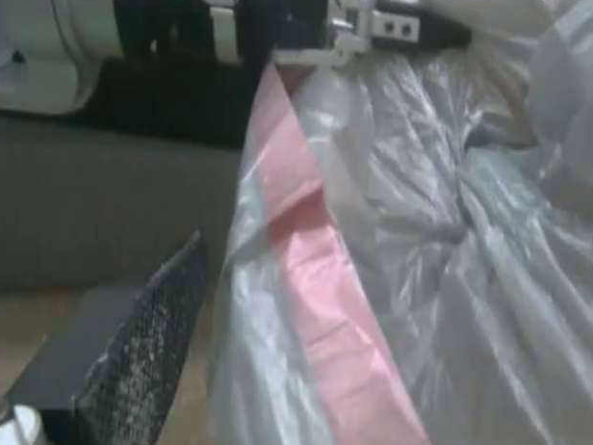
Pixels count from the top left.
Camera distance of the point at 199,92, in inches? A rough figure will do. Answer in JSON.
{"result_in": 19}

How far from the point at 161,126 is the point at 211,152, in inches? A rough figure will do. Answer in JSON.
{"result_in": 2}

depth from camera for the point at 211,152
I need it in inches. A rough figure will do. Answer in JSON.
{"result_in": 21}

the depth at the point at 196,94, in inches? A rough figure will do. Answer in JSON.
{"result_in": 19}

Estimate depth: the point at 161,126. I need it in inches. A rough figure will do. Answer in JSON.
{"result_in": 20}

